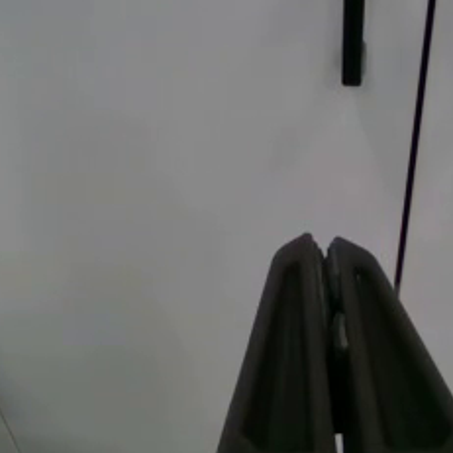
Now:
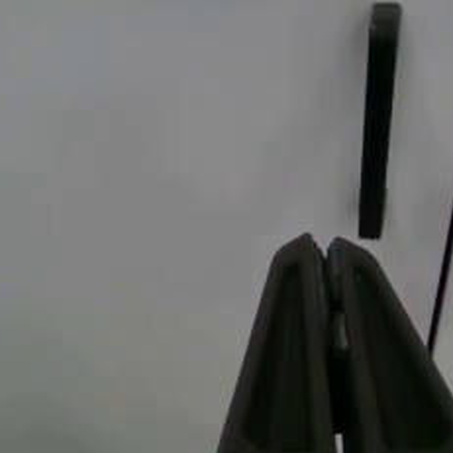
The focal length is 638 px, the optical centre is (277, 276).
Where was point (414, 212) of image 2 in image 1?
[388, 63]
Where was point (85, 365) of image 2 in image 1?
[104, 243]
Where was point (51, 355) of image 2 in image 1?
[74, 235]
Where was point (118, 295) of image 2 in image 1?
[136, 164]
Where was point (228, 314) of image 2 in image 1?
[232, 179]
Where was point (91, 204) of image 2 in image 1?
[115, 72]
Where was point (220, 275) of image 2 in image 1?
[225, 137]
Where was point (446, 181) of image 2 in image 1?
[413, 30]
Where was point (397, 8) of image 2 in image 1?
out of view
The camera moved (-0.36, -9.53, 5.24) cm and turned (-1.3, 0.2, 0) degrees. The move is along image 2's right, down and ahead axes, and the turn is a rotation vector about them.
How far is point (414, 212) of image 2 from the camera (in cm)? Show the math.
Same point in image 1: (388, 63)
Lens distortion: small
Without the rotation = (388, 63) rotated by (1.3, -0.2, 0) degrees = (387, 47)
Disparity in y = 47 − 212 = -165 px
Pixels from centre = 47 − 276 = -229 px
Depth = (focal length × move down − pixels from centre × move ahead) ÷ disparity = (638 × (-9.53) − (-229) × 5.24) ÷ (-165) = (-6080.14 − (-1199.96)) ÷ (-165) = -4880.18 ÷ (-165) = 29.6 cm
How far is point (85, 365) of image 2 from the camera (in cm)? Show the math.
Same point in image 1: (104, 243)
Lens distortion: small
Without the rotation = (104, 243) rotated by (1.3, -0.2, 0) degrees = (101, 228)
Disparity in y = 228 − 365 = -137 px
Pixels from centre = 228 − 276 = -48 px
Depth = (focal length × move down − pixels from centre × move ahead) ÷ disparity = (638 × (-9.53) − (-48) × 5.24) ÷ (-137) = (-6080.14 − (-251.52)) ÷ (-137) = -5828.62 ÷ (-137) = 42.5 cm
